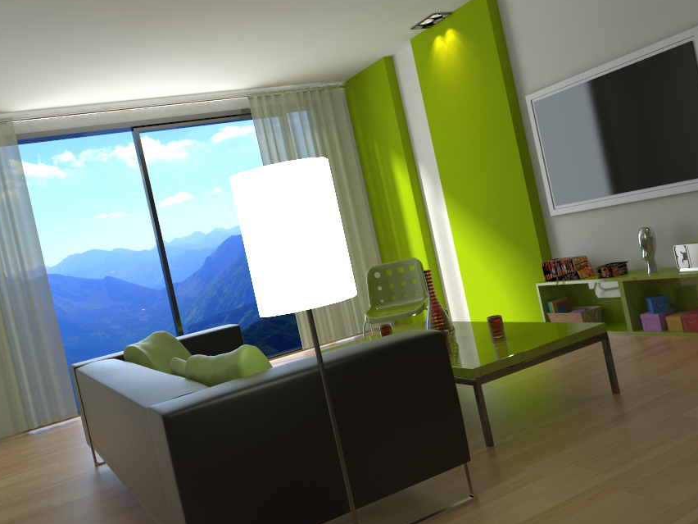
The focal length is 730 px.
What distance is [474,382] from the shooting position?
3.13 metres

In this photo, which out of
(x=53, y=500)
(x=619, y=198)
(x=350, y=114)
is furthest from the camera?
(x=350, y=114)

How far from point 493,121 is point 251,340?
27.6 ft

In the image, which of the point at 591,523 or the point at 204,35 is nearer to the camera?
the point at 591,523

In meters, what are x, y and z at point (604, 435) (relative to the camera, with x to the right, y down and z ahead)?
(1.04, 0.71, 2.96)

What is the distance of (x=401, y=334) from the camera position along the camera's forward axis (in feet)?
8.67

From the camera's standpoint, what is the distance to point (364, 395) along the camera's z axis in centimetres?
240

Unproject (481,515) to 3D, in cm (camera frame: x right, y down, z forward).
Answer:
(45, 85, 246)

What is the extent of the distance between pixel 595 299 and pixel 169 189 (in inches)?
366

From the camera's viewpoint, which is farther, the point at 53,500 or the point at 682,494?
the point at 53,500

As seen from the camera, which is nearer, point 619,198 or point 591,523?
point 591,523

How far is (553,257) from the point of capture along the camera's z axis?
560cm

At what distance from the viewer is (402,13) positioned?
5639mm

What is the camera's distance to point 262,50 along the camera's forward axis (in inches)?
231

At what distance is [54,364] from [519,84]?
4438 mm

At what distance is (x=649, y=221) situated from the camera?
186 inches

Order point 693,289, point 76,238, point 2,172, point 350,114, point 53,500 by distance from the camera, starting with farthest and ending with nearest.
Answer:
point 76,238 > point 350,114 > point 2,172 > point 693,289 > point 53,500

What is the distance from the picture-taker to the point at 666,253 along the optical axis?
4.67 meters

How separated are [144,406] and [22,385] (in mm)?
4182

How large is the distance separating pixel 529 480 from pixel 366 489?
663 millimetres

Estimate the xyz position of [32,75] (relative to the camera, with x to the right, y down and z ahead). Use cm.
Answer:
(-228, -134, 526)

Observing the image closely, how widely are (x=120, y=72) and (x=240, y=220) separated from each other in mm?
4157

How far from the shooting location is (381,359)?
244cm
